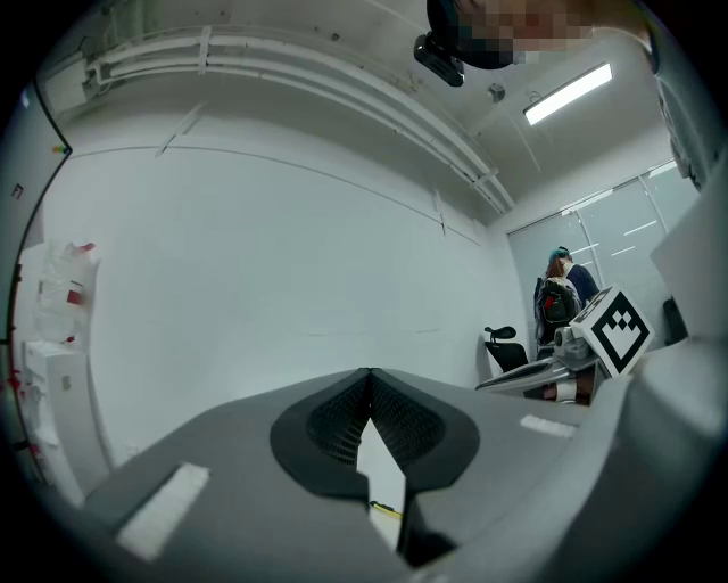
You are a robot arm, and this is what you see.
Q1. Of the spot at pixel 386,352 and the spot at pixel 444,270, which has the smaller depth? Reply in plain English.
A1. For the spot at pixel 386,352 versus the spot at pixel 444,270, closer to the camera is the spot at pixel 386,352.

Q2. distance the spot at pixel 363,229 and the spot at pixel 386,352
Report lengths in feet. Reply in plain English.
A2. The estimated distance from the spot at pixel 386,352 to the spot at pixel 363,229 is 2.6 feet.

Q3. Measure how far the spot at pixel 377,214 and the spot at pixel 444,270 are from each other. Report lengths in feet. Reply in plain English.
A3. The distance from the spot at pixel 377,214 to the spot at pixel 444,270 is 2.5 feet.

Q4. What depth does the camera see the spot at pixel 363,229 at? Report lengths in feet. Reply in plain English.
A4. Relative to the camera, the spot at pixel 363,229 sits at a depth of 3.5 feet.

